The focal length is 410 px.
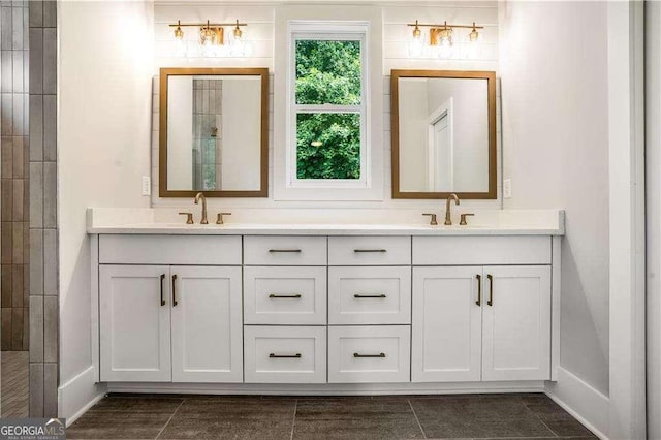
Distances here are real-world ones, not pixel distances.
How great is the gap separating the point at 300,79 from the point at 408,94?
722mm

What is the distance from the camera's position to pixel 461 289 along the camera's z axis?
2096 mm

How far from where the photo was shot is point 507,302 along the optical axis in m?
2.10

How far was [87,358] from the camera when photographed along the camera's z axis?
2014 millimetres

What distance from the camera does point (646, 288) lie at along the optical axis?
160cm

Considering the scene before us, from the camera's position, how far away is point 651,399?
5.23 feet

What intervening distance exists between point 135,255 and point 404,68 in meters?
1.97

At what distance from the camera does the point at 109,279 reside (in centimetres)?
207

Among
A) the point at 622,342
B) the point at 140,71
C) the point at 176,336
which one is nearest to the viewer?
the point at 622,342

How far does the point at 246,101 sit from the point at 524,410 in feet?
7.70

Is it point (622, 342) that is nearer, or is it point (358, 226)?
point (622, 342)

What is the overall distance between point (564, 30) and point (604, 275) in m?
1.20

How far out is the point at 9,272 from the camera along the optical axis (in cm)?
276

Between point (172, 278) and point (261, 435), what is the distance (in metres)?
0.86

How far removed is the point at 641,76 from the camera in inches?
63.1

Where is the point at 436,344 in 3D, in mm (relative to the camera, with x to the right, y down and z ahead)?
(539, 634, 2086)

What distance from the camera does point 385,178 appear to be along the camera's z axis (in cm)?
268

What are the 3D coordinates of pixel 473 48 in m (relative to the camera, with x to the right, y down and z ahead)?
(0.94, -1.13, 2.70)

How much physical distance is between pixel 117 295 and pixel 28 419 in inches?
23.9

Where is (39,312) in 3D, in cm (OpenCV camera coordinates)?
(-127, 40, 179)

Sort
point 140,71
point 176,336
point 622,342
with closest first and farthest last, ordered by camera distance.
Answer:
1. point 622,342
2. point 176,336
3. point 140,71

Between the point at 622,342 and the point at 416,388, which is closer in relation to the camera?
the point at 622,342

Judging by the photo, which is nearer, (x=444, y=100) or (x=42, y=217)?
(x=42, y=217)
